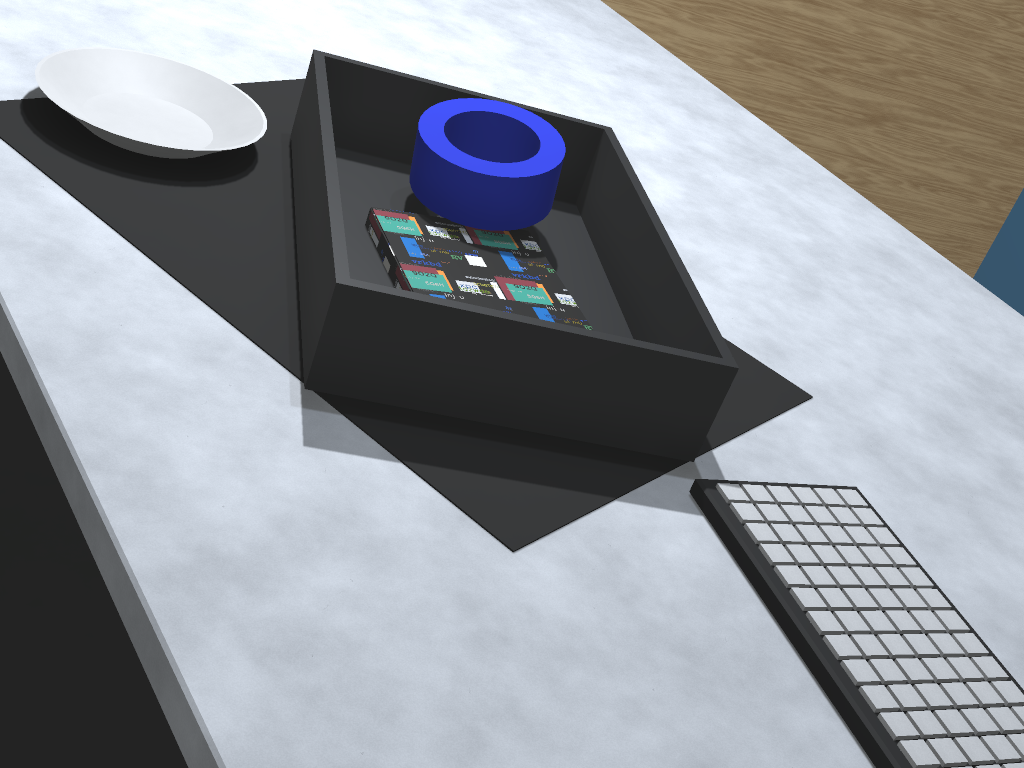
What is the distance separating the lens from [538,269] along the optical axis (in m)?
1.033

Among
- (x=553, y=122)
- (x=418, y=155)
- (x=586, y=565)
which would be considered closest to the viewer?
(x=586, y=565)

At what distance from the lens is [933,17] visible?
3.688 meters

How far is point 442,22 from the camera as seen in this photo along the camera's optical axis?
1.540 metres

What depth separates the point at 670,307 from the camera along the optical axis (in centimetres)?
96.9

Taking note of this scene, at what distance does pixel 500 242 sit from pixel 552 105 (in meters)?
0.416

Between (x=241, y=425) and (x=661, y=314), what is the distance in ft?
1.102

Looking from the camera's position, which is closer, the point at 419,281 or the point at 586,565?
the point at 586,565

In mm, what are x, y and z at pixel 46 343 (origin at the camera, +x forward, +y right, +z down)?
(785, -264, -23)

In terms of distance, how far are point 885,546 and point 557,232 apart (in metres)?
0.406

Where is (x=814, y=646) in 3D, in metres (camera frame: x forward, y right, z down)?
(0.758, 0.166, 0.144)

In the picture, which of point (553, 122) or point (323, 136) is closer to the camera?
point (323, 136)

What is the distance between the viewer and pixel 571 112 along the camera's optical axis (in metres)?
1.425

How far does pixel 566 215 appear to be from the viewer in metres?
1.179

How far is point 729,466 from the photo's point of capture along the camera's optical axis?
0.920 m

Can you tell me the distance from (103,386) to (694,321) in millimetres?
385

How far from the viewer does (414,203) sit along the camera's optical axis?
109.9 cm

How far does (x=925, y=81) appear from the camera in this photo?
379.2cm

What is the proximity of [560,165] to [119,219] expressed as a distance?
33.3cm

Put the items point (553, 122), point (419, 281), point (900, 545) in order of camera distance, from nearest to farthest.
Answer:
1. point (900, 545)
2. point (419, 281)
3. point (553, 122)

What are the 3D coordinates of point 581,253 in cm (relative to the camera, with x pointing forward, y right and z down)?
(112.3, 5.6, -10.6)

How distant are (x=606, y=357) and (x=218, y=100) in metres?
0.447

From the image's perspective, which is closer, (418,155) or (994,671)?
(994,671)
